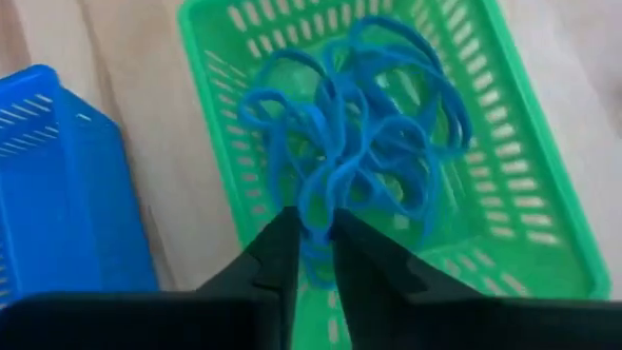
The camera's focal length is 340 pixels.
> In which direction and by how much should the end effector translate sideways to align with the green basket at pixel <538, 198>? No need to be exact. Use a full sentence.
The side-to-side move that centers the gripper on the green basket at pixel <538, 198> is 8 cm to the right.
